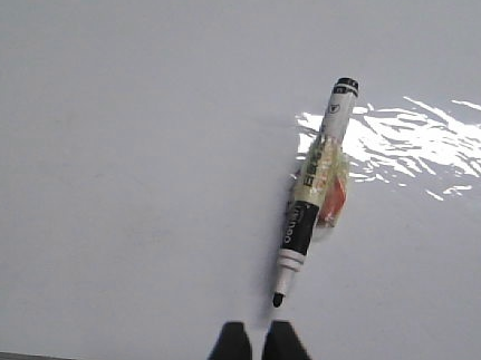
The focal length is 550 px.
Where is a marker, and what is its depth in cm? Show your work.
Position in the image: (317, 174)
Endpoints: (273, 295), (350, 79)
Apparent size = √((350 - 273)² + (295 - 79)²) = 229 px
Real size ≈ 13.3 cm
Depth = focal length · real size / apparent size = 550 · 13.3 / 229 = 31.9 cm
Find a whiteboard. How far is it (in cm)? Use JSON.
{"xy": [111, 116], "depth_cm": 33.0}
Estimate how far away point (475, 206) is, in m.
0.324
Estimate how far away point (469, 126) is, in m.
0.343
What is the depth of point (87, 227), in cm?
30.5
